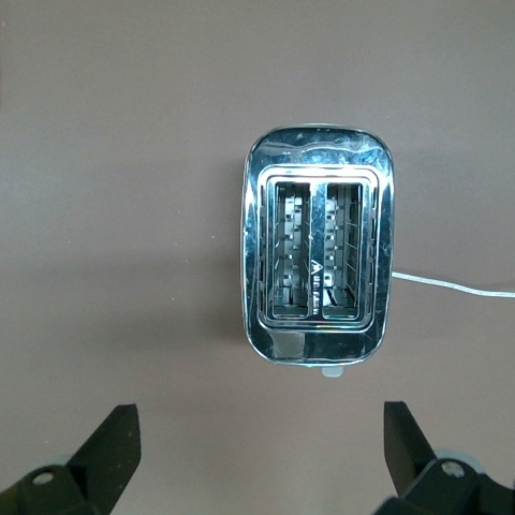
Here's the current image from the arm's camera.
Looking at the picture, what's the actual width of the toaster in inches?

6.1 inches

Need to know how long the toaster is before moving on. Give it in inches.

9.6 inches

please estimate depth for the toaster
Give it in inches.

16.6 inches

